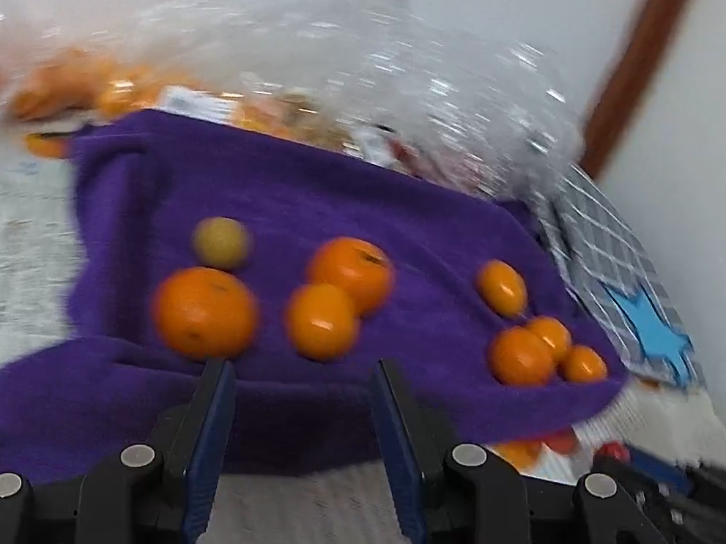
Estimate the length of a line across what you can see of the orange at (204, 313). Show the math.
Real size ≈ 4.4 cm
Edges: (152, 313), (258, 313)
Size in the image = 258 - 152 = 106 px
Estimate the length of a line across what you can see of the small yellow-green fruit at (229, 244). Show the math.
Real size ≈ 3.0 cm
Edges: (192, 236), (250, 249)
Size in the image = √((250 - 192)² + (249 - 236)²) = 59 px
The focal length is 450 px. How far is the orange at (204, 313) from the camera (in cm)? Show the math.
Depth = focal length · real size / size in the image = 450 · 4.4 / 106 = 18.7 cm
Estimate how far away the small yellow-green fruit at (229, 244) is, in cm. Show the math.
Depth = focal length · real size / size in the image = 450 · 3.0 / 59 = 22.9 cm
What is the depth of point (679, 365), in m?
0.34
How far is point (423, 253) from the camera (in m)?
0.32
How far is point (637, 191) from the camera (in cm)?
59.1
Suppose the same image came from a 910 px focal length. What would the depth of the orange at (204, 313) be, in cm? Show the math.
Depth = focal length · real size / size in the image = 910 · 4.4 / 106 = 37.8 cm
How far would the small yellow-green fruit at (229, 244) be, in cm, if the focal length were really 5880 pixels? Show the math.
Depth = focal length · real size / size in the image = 5880 · 3.0 / 59 = 299.0 cm
